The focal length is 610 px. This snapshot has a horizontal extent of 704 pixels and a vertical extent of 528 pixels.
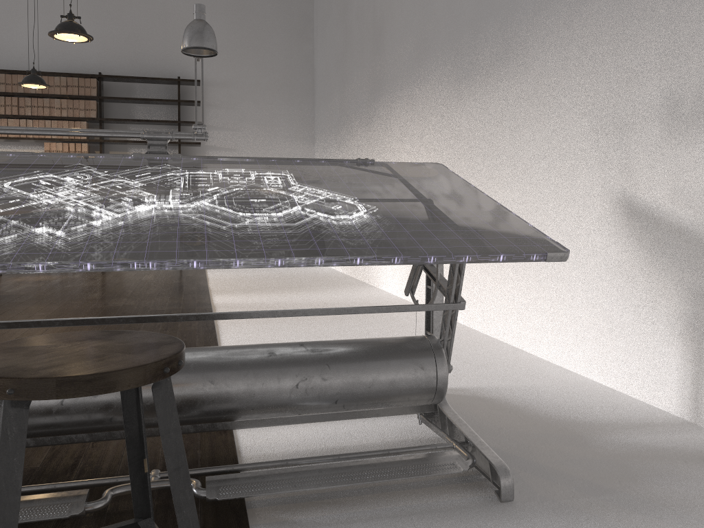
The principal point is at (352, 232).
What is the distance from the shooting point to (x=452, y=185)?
6.78ft

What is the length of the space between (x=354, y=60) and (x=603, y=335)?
465 cm

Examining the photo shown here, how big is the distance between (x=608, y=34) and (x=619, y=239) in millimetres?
849

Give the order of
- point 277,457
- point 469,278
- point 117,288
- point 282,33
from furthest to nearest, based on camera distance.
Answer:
point 282,33 → point 117,288 → point 469,278 → point 277,457

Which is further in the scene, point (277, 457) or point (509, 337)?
point (509, 337)

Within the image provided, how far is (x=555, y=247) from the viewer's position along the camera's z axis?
1.56 meters

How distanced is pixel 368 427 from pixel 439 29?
10.0 feet

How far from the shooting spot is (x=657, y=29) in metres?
2.25

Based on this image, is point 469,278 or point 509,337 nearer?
point 509,337

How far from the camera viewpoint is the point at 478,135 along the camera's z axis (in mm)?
3664

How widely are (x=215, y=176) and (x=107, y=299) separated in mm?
3462

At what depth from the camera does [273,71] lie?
8.53 metres

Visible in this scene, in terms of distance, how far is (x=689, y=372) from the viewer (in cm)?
211

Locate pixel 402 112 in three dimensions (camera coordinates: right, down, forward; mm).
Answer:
(415, -984, 5004)

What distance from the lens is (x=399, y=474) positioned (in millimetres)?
1516

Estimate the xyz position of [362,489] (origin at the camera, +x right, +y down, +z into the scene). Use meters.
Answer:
(0.03, 0.67, 1.60)

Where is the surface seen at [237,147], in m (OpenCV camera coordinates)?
(-1.59, -1.17, 8.44)

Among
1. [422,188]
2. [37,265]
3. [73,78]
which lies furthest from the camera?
[73,78]

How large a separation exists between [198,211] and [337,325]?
7.76ft

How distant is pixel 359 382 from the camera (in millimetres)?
1629

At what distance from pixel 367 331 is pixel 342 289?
1.95m

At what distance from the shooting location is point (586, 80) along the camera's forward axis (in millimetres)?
2653

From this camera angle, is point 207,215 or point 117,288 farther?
point 117,288
